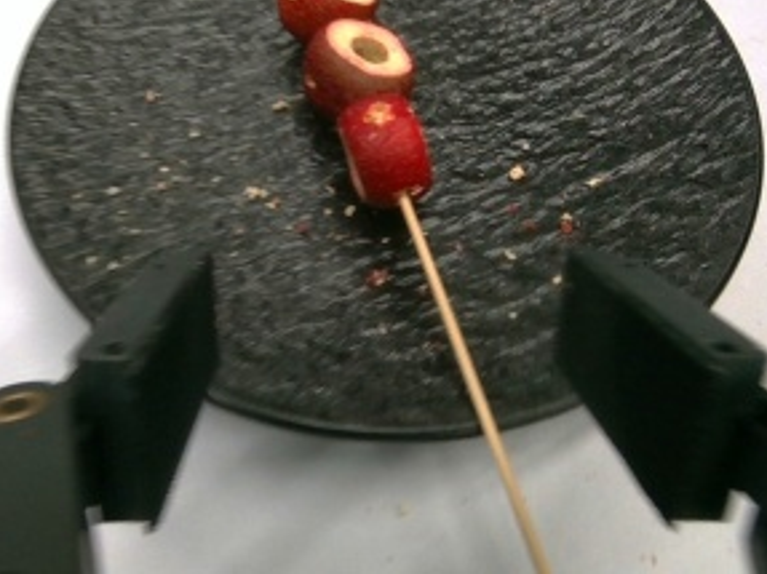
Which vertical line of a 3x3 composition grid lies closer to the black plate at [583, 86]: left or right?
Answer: right
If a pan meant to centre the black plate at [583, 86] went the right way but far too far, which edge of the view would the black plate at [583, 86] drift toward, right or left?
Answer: left
